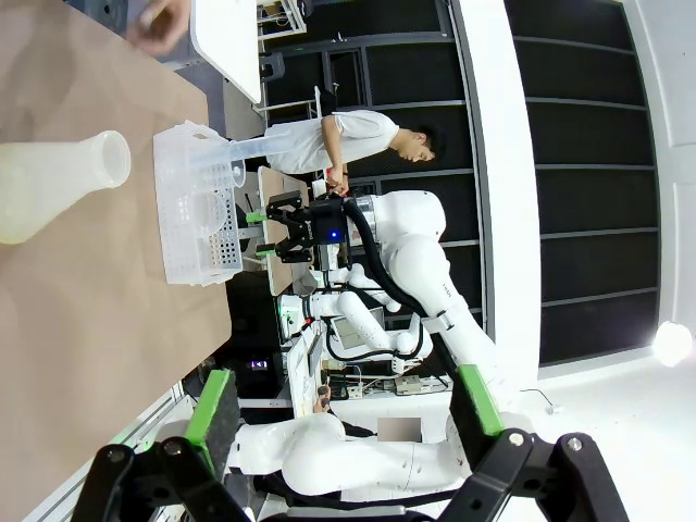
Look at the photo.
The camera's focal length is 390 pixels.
[request] Which sits further from the lens, the spot at pixel (104, 241) or the spot at pixel (261, 435)?
[reply] spot at pixel (261, 435)
[request] what is distance between the spot at pixel (572, 351) and the spot at pixel (581, 112)
I need it in metres. Roughly is fine.
[reply] 3.1
[request] how far is the spot at pixel (186, 317) from the spot at pixel (261, 435) in real life
I need it in metres. Roughly is fine.
[reply] 0.3
[request] Give me the range from the camera to the spot at pixel (566, 346). I need it in metres. Roughly is fine.
[reply] 4.5
[request] Is the spot at pixel (317, 74) more in the foreground than the spot at pixel (186, 317)? Return a boolean.
[reply] false
[request] What distance is the spot at pixel (581, 112) from the camera at, in metres? Roughly is fine.
[reply] 4.1
